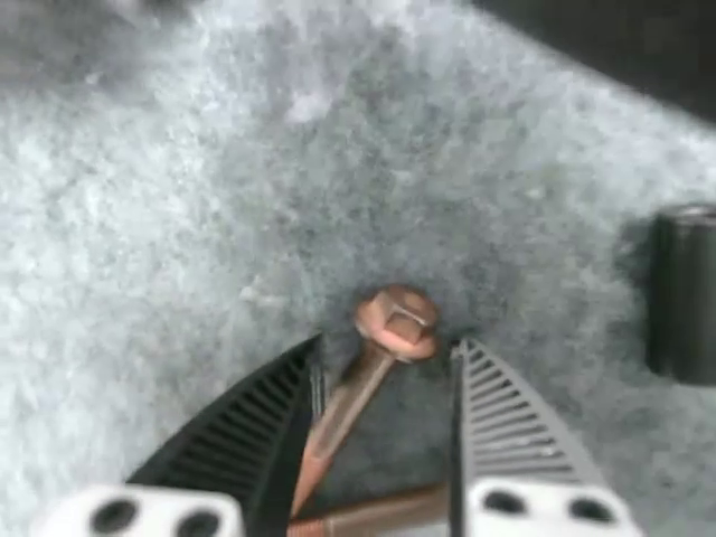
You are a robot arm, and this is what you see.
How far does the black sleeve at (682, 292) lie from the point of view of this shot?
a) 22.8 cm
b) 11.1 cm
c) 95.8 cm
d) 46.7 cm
b
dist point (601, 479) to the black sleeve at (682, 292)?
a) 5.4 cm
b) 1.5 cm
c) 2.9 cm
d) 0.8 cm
a
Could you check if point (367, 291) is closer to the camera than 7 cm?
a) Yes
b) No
b
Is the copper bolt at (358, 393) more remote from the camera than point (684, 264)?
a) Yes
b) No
a
